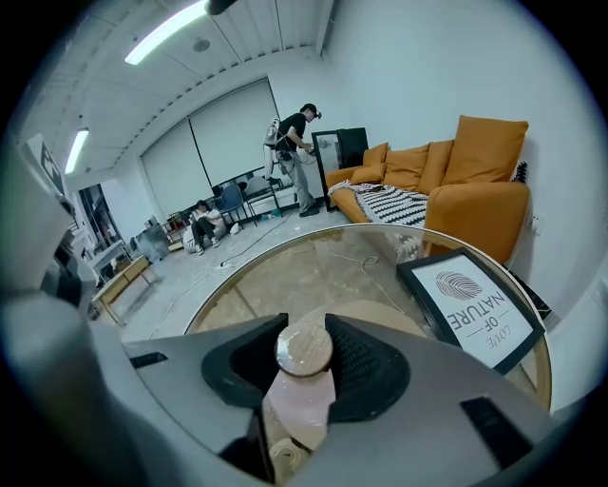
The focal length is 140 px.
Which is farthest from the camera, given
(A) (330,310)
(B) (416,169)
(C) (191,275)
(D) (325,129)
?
(D) (325,129)

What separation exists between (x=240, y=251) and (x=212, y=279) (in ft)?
1.62

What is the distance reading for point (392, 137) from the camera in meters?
1.09

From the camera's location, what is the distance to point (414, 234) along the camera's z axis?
0.32 metres

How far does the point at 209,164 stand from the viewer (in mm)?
2360

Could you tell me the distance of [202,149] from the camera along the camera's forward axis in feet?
7.24

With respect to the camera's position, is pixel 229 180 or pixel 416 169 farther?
pixel 229 180

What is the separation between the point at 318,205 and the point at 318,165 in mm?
802

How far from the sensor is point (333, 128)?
2.02 metres

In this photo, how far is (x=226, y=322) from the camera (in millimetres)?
302

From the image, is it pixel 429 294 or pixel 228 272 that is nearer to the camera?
pixel 429 294

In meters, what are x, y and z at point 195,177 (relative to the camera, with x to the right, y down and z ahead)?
(-2.392, -1.417, 2.436)

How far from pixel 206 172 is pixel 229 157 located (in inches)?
23.91

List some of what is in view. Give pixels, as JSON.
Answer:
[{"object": "small pinkish translucent container", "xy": [296, 404]}, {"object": "round wooden lid", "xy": [304, 351]}]

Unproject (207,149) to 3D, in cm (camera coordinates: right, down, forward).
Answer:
(-199.7, -188.3, 222.1)

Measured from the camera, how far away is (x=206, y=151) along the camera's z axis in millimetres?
2238

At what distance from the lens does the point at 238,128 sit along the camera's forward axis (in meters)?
2.11

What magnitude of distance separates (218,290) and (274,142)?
2.06 m
